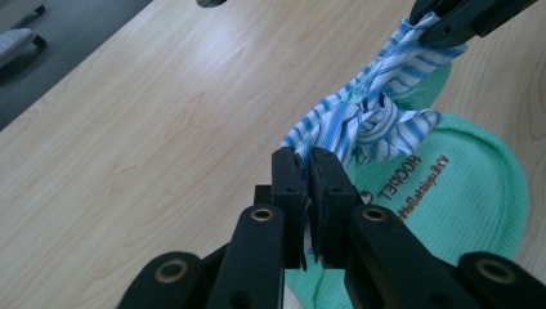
Between point x=227, y=23 and the pouch seen at x=464, y=198, the one more in the foreground is the pouch seen at x=464, y=198.
Looking at the knot seen at x=370, y=119 and point x=63, y=265, what sits nearer the lens is the knot seen at x=370, y=119.
Point x=513, y=148 has a depth from the camera of 20.9cm.
Going straight from the pouch seen at x=464, y=198 to point x=390, y=111 covers 12.9cm.
